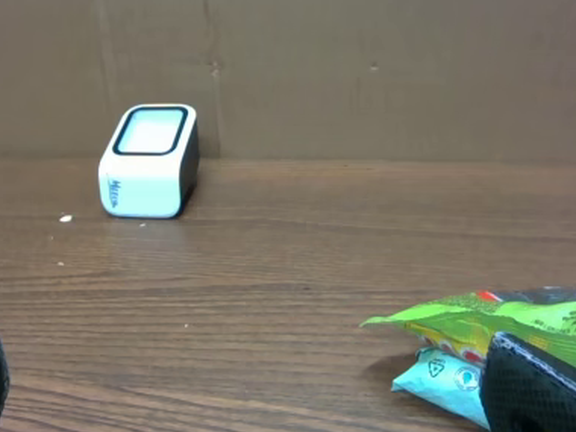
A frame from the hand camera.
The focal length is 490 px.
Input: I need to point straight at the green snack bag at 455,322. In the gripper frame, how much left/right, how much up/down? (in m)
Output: right: 0.12 metres, down: 0.11 metres
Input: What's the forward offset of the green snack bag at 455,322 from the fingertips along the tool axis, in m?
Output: 0.14 metres
